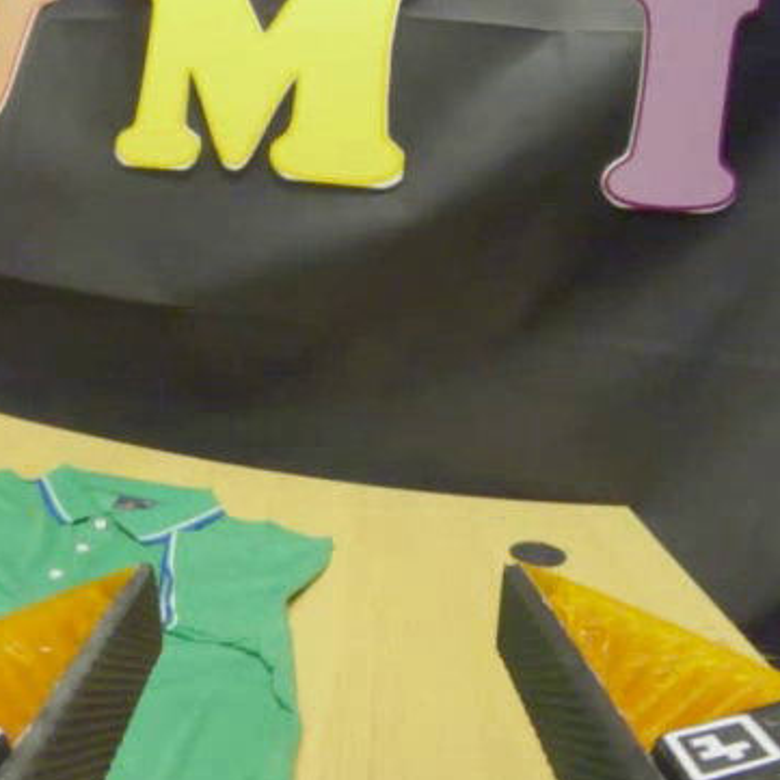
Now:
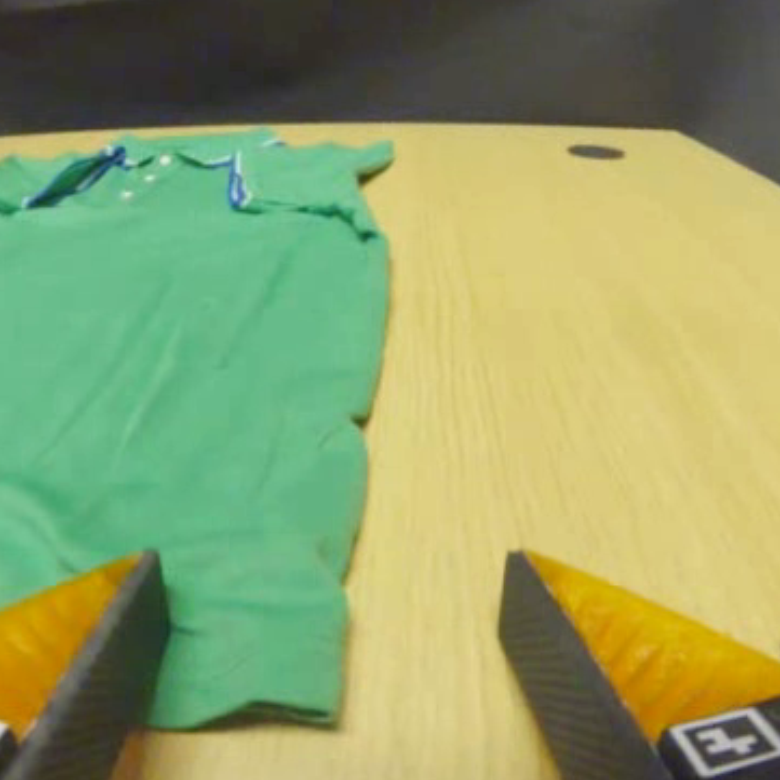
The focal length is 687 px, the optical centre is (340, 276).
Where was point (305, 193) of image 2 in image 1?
[233, 621]
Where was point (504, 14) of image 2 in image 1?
[474, 377]
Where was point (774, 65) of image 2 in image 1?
[739, 447]
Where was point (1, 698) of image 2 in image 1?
on the gripper
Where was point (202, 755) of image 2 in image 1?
out of view
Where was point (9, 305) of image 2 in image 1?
out of view
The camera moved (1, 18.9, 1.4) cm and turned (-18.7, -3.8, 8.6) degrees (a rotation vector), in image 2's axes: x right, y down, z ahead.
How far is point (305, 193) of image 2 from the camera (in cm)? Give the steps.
In image 1: (233, 621)
Lens distortion: too large to triangulate
Depth by eye ≈ 47.2 cm
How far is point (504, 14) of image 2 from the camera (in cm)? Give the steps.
In image 1: (474, 377)
Lens distortion: too large to triangulate
Depth by eye ≈ 68.9 cm
